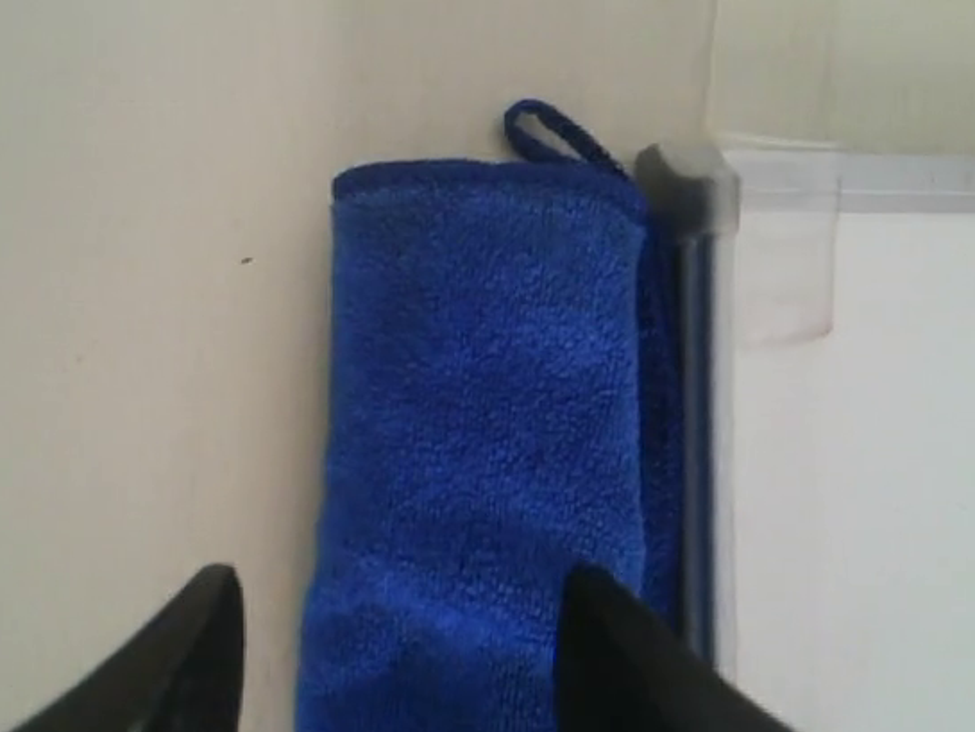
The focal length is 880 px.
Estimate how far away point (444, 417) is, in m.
0.17
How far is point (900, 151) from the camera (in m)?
0.22
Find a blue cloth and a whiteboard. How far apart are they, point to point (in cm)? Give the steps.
Blue cloth: pixel (466, 394), depth ≈ 16.5 cm
Whiteboard: pixel (863, 450), depth ≈ 21.4 cm
Offset across the image ≈ 9.9 cm
Depth offset = 21.4 − 16.5 = 4.9 cm
Total distance = √(offset across the image² + depth offset²) = √(9.9² + 4.9²) = 11.0 cm
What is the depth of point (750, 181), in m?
0.21
